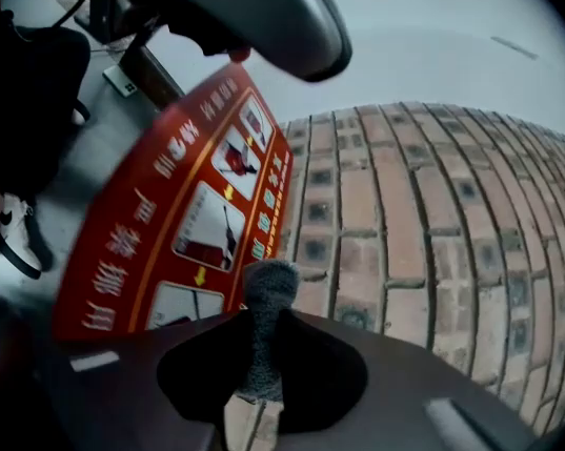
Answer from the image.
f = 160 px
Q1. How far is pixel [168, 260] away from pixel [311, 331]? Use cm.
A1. The direct distance between pixel [168, 260] and pixel [311, 331] works out to 9.5 centimetres.

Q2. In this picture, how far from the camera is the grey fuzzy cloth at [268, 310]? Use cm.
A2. Along the camera's viewing axis, the grey fuzzy cloth at [268, 310] is 9.2 centimetres out.

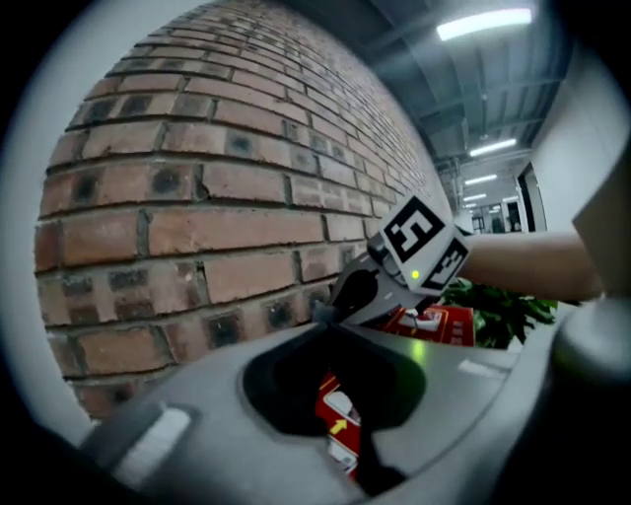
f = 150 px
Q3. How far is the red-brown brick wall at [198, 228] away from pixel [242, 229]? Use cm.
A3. The direct distance between the red-brown brick wall at [198, 228] and pixel [242, 229] works out to 4.9 centimetres.

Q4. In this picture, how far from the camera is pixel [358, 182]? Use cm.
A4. Along the camera's viewing axis, pixel [358, 182] is 33.7 centimetres out.

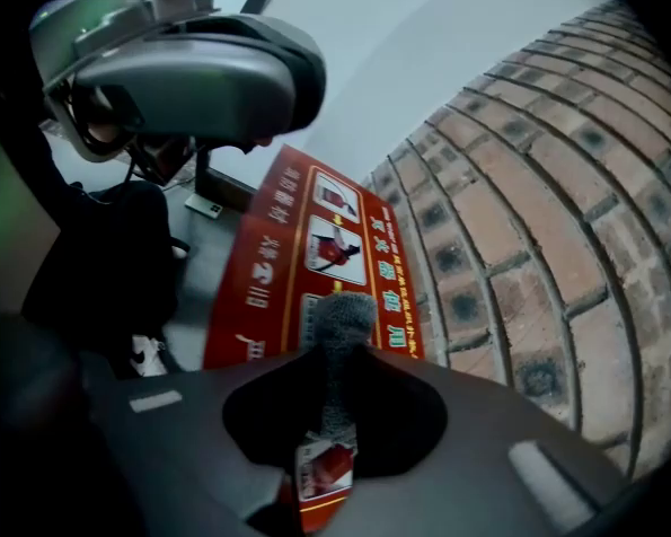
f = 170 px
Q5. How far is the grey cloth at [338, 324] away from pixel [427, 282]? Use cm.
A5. The direct distance between the grey cloth at [338, 324] and pixel [427, 282] works out to 15.4 centimetres.

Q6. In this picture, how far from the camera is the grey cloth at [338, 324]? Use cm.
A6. Along the camera's viewing axis, the grey cloth at [338, 324] is 10.2 centimetres out.

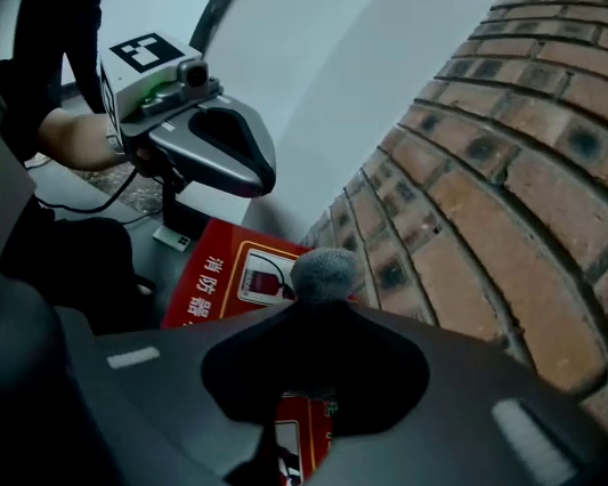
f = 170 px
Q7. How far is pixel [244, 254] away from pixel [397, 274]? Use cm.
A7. The direct distance between pixel [244, 254] and pixel [397, 274] works out to 17.5 centimetres.

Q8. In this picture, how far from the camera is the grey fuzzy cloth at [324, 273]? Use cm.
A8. Along the camera's viewing axis, the grey fuzzy cloth at [324, 273] is 10.3 centimetres out.

